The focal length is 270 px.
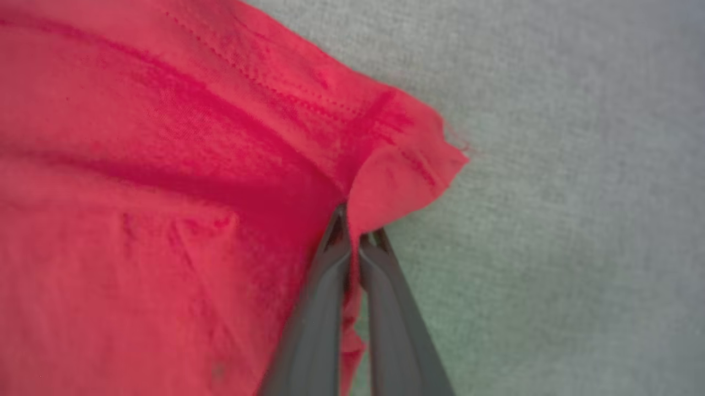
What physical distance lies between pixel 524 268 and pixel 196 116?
0.435 feet

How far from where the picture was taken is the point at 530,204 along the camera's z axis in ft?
0.325

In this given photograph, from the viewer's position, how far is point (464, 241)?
9.8 centimetres

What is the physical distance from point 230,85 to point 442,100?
2.91 inches

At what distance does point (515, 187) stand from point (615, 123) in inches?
1.97

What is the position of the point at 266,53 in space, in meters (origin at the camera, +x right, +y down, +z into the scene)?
(-0.029, -0.050, 0.094)

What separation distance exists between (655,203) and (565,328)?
64 mm

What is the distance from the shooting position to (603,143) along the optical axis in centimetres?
10.1

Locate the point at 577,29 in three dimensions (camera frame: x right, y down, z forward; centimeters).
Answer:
(8.5, -6.3, 9.7)

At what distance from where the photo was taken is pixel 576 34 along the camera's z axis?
0.097 m

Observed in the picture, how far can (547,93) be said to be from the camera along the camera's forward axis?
0.318 feet

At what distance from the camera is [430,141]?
93 mm

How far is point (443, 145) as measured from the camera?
0.308 feet

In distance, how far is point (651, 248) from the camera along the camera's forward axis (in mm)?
107
